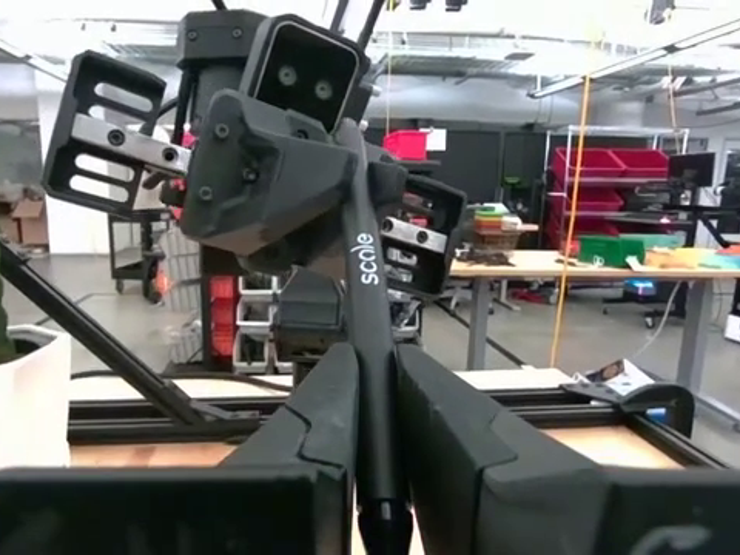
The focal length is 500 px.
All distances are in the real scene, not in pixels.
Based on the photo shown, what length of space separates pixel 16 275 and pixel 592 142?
5.29m

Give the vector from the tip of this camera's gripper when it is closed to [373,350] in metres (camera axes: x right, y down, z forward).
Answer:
(0.000, -0.004, -0.007)

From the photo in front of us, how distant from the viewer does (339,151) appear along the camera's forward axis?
0.482ft

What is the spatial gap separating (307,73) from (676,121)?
5.80m

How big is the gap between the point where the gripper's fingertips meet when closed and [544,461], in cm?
5.3

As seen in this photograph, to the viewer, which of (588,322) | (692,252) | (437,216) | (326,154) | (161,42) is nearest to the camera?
(326,154)

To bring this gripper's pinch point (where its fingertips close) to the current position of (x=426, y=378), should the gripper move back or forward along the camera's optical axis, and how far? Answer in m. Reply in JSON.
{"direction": "back", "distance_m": 0.023}

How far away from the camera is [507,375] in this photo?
73.0 cm

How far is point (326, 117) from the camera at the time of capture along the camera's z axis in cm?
23.8

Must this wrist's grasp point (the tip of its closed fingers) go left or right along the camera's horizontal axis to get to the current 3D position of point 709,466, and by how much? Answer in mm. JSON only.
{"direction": "right", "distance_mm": 322}

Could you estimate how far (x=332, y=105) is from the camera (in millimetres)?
238

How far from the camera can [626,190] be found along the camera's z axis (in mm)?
4262

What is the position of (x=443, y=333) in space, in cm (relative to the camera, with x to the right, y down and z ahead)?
(49.7, 39.2, 353.7)

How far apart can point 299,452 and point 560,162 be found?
4982 millimetres

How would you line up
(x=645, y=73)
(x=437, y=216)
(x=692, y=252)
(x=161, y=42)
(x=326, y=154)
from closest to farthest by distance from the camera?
(x=326, y=154) → (x=437, y=216) → (x=692, y=252) → (x=161, y=42) → (x=645, y=73)

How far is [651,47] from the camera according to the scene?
15.488 feet

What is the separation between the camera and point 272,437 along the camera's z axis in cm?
6.4

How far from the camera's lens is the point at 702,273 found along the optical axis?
7.672 ft

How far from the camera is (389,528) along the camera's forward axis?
0.08 metres

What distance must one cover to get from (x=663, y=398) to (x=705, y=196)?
161.20 inches

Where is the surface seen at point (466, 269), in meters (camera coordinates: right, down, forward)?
(0.404, -0.036, 2.183)

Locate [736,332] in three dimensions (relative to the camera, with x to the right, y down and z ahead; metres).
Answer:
(2.565, 0.386, 3.737)

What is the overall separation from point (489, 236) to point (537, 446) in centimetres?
263.4

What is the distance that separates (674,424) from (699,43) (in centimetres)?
524.8

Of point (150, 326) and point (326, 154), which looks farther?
point (150, 326)

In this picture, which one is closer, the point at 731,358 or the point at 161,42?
the point at 731,358

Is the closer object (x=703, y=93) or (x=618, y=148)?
(x=618, y=148)
